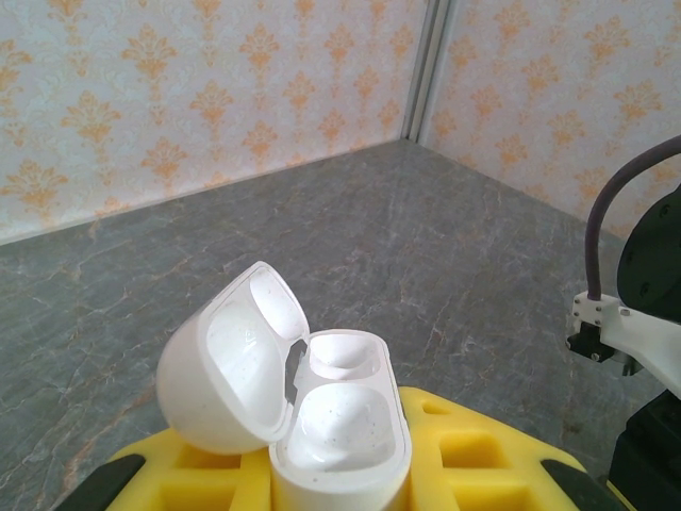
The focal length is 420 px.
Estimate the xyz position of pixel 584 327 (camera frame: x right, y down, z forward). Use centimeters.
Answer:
(16.1, 4.6, 26.8)

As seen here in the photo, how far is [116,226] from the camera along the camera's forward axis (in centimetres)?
46.3

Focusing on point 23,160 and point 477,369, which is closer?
point 477,369

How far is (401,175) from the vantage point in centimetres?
65.5

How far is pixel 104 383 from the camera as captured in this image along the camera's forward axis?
30.5cm

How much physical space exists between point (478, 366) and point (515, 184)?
466 mm

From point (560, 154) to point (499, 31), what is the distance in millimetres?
218

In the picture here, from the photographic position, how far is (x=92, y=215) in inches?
19.65

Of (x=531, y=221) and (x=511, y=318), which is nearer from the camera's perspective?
(x=511, y=318)

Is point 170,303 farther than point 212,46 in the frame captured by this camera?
No

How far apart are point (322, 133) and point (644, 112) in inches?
18.01

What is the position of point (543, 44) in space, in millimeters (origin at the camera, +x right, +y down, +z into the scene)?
(311, -318, 620)

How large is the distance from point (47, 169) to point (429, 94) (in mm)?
623

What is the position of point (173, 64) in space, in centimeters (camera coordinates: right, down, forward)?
(-18.6, -22.2, 48.0)

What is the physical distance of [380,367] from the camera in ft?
0.260

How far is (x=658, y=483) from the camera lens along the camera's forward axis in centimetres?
23.0

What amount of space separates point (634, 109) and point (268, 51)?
50.2 centimetres

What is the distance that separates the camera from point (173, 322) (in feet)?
1.183

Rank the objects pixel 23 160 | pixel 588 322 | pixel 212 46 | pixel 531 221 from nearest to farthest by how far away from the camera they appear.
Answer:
pixel 588 322 < pixel 23 160 < pixel 212 46 < pixel 531 221

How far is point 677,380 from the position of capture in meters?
0.226

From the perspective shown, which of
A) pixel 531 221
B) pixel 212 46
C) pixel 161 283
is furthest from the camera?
pixel 531 221

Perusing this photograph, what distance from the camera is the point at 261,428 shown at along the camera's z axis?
60 millimetres

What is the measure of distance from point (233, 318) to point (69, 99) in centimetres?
47.5
